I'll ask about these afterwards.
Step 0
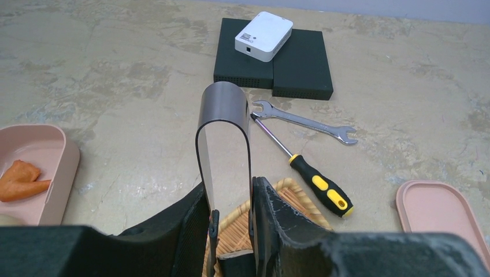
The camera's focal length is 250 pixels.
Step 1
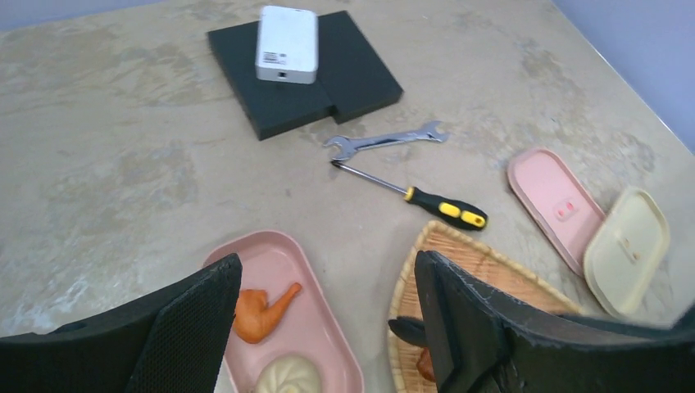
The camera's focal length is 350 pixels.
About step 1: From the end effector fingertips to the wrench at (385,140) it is 32.9 centimeters.
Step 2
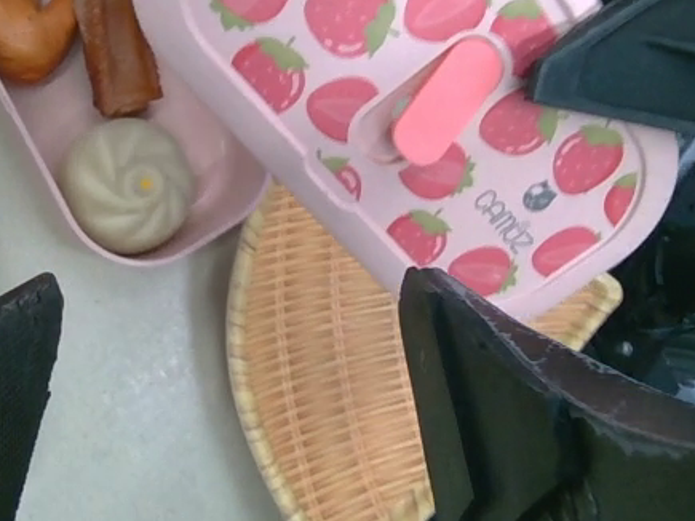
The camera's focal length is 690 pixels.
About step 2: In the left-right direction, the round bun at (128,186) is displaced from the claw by 5.3 centimeters left.
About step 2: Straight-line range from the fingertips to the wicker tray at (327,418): 23.2 centimeters.
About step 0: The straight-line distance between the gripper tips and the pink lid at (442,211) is 33.1 centimeters.
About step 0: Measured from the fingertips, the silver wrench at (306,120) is 27.5 centimeters away.
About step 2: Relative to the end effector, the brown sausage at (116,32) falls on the left.
